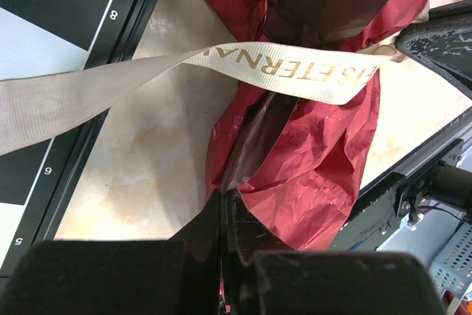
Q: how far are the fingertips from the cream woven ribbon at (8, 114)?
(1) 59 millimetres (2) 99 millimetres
2

